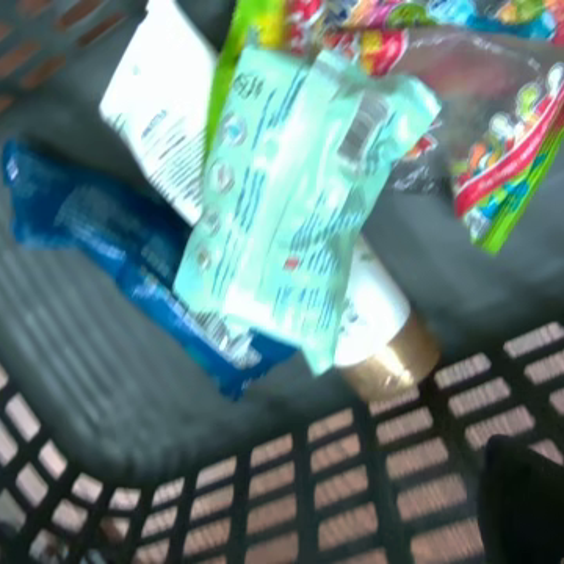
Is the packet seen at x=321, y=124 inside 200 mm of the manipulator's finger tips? yes
